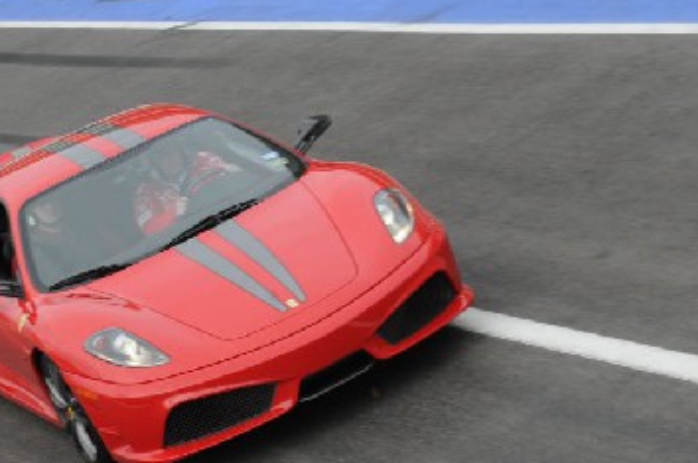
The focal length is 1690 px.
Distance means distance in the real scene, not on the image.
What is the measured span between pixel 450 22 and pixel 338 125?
2.55m

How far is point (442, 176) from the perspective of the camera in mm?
10943

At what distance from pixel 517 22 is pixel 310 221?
690cm

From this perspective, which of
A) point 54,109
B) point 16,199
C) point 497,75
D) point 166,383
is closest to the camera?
point 166,383

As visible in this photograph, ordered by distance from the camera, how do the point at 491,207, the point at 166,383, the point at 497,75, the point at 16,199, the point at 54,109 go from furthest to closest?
the point at 54,109, the point at 497,75, the point at 491,207, the point at 16,199, the point at 166,383

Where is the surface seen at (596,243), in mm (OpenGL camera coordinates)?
(1318, -63, -9080)

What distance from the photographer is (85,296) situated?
307 inches

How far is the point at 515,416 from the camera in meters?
7.21

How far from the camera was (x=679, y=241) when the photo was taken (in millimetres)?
8840

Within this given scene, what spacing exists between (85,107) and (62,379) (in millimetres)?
8485

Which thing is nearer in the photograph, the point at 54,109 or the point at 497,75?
the point at 497,75

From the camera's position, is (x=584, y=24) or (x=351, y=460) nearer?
(x=351, y=460)

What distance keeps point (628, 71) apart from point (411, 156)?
181 cm

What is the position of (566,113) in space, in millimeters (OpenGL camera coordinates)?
(1490, 810, -11637)

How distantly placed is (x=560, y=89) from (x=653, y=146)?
183 centimetres

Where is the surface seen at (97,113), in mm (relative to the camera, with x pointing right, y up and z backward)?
(-2335, 1099, -15593)

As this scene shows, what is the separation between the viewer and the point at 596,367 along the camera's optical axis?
749 centimetres

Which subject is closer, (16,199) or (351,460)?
(351,460)

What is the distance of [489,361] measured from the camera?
781cm

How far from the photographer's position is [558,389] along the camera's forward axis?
7.36 meters

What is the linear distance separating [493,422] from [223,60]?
9.38 metres

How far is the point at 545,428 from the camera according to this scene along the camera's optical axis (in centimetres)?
702

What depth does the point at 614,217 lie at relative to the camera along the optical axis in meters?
9.42
